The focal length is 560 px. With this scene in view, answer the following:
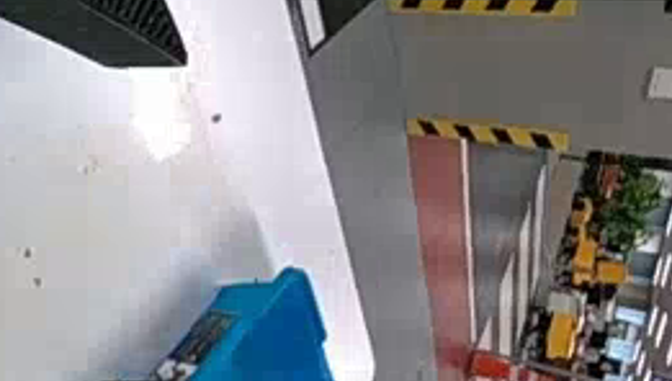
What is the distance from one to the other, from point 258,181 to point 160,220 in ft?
0.417

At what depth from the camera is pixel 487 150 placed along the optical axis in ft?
14.637

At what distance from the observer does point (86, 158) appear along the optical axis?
397 millimetres

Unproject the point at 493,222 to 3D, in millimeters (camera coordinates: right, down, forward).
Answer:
(1431, 293, 4949)

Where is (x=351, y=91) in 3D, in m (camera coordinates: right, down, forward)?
(0.069, -0.401, 2.297)

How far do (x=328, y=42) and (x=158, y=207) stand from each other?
1.745 meters

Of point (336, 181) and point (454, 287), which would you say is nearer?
point (336, 181)

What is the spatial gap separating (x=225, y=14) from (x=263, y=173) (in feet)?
0.512

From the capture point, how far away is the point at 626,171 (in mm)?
9207

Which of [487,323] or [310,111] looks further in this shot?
[487,323]

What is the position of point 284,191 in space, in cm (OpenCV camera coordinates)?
(-5.3, 0.2, 60.6)

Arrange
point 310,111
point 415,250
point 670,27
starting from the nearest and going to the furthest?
point 310,111 < point 670,27 < point 415,250

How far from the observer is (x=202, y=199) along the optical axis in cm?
49.9

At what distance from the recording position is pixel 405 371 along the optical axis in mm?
3500

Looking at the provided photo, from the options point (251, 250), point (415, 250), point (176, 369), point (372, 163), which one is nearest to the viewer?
point (176, 369)

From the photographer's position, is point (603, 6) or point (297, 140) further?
point (603, 6)

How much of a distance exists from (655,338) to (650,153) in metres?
8.102

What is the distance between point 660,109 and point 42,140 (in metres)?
2.377

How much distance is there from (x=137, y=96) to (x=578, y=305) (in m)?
9.144

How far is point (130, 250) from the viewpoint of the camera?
1.433ft

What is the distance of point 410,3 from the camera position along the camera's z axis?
2.449 meters

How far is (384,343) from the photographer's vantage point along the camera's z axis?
3.115 metres

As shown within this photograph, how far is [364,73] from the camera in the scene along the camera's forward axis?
2374mm
